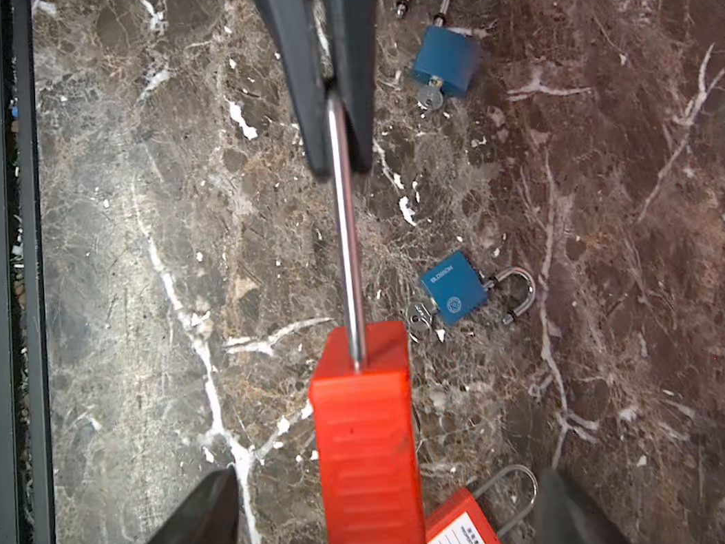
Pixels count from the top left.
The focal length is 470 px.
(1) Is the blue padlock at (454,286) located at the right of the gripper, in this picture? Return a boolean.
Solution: true
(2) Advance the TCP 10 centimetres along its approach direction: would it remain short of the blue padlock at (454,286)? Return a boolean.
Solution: true
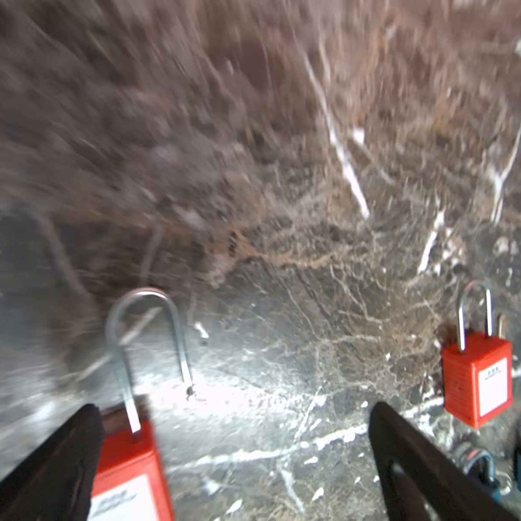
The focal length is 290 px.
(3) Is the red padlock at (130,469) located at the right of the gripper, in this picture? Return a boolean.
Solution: false
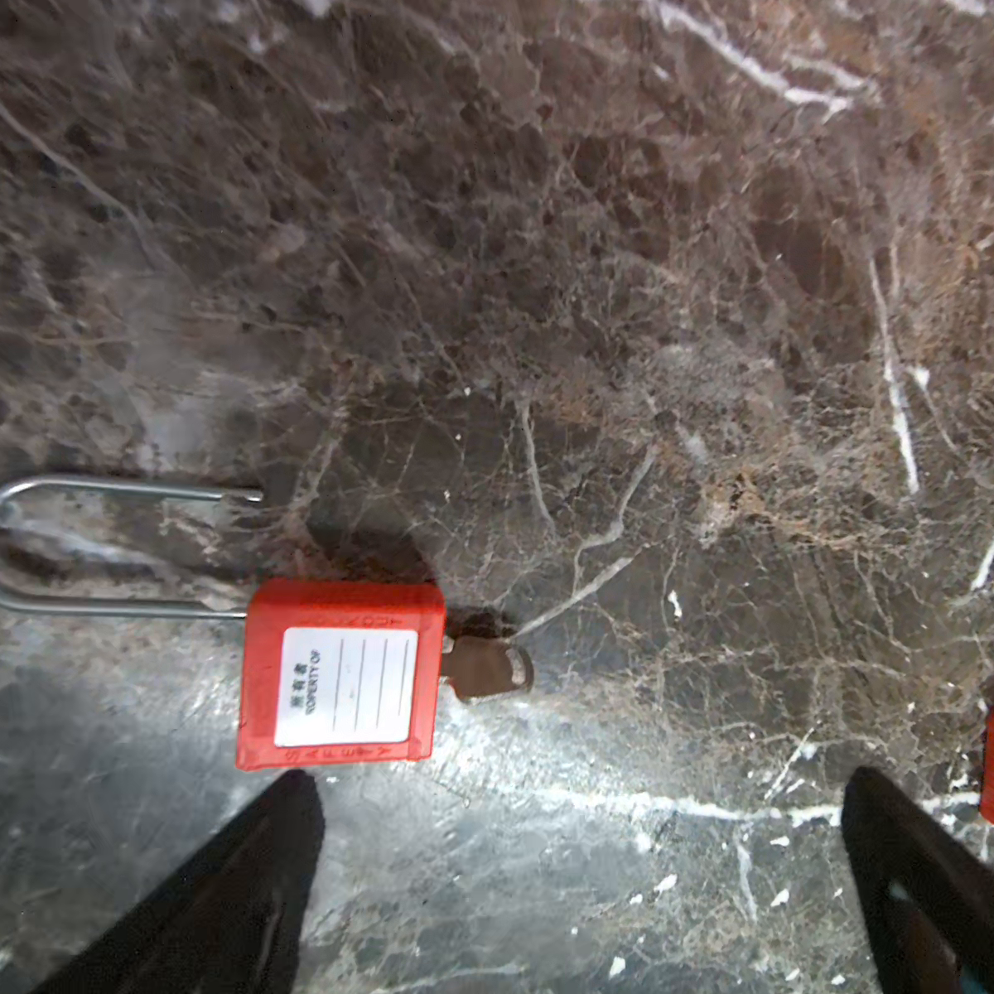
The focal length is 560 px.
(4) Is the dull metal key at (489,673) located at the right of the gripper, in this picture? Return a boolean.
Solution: false
